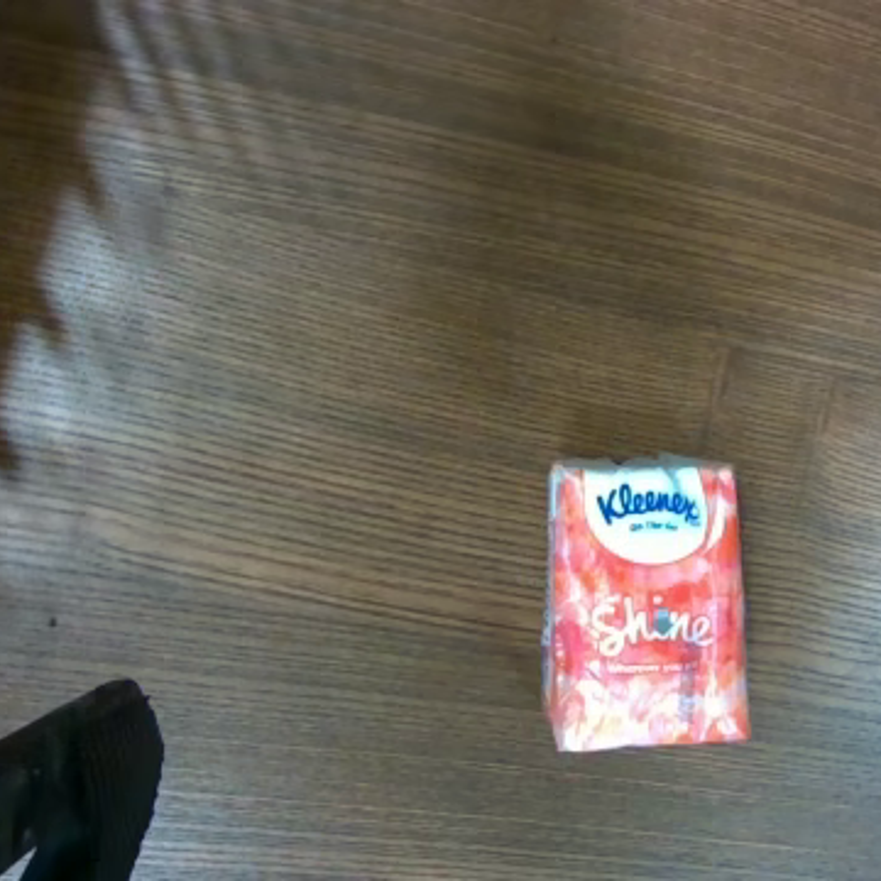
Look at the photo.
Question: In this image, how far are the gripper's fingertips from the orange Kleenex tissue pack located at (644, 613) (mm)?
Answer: 114 millimeters, roughly.

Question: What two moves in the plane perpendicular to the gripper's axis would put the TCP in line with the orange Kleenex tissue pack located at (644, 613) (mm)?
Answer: Move 23 millimeters right and 58 millimeters down.

